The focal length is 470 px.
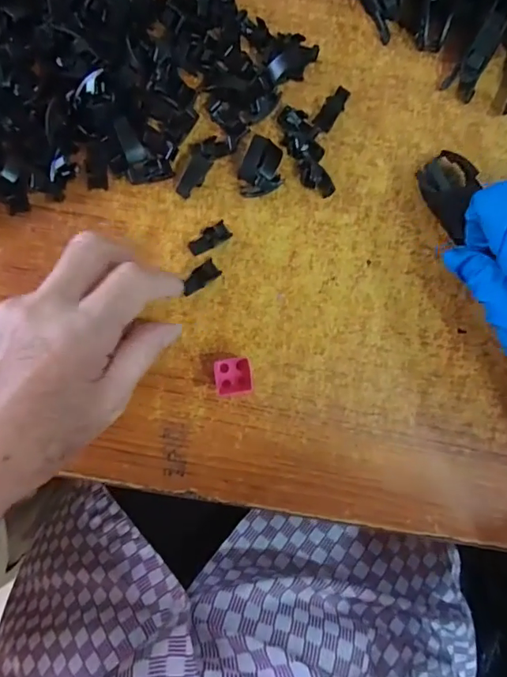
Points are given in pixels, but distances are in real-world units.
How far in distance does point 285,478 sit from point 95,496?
0.633 ft

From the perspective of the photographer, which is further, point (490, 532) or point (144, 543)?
point (144, 543)

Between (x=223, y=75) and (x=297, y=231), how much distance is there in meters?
0.102

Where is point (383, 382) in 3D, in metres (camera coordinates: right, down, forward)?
(0.080, 0.027, 0.293)

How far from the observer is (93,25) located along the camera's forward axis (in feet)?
0.893

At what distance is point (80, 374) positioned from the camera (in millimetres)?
215

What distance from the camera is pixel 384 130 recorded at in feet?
0.963

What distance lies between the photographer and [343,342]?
29.3 centimetres

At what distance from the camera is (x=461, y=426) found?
292 mm

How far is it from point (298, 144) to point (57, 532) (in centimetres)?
36.0

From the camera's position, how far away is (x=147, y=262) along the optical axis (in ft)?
0.942

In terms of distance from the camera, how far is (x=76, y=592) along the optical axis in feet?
1.173

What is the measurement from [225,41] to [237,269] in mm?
136

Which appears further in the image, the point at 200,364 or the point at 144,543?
the point at 144,543

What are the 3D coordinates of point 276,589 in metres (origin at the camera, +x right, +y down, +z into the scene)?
(0.015, 0.172, 0.325)

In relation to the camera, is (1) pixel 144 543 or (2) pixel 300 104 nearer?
(2) pixel 300 104

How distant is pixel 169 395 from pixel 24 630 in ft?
0.763

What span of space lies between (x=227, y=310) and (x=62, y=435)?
0.389 ft

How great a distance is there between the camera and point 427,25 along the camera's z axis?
0.286m

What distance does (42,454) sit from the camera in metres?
0.219

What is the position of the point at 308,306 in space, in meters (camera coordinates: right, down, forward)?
(0.034, -0.019, 0.292)
